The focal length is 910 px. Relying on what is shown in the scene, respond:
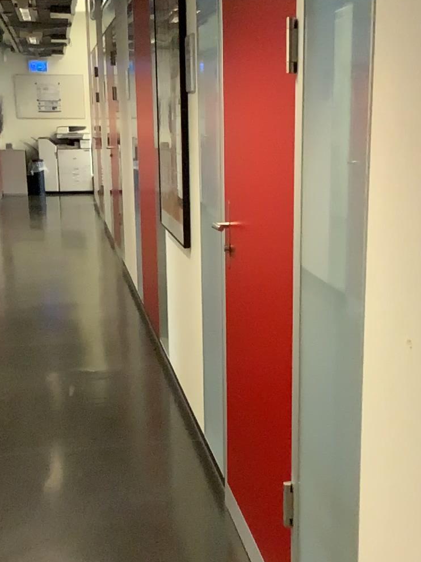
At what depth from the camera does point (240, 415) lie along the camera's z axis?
9.65 feet

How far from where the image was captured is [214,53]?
3023mm

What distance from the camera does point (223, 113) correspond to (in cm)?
288

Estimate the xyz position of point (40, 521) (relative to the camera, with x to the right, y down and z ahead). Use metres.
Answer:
(-0.61, 0.86, 3.20)

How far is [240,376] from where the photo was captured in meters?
2.93

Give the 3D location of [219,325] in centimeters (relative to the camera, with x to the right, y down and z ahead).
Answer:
(3, 16, 314)

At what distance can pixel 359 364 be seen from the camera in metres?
1.74

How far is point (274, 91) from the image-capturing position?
8.32ft

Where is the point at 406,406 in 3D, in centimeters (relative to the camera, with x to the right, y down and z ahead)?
(33, 21, 150)

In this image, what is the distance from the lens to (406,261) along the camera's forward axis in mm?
1485

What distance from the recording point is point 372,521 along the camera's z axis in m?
1.69

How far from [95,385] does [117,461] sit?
114cm

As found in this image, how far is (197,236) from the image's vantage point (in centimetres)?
361

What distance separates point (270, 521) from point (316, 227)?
3.48 feet
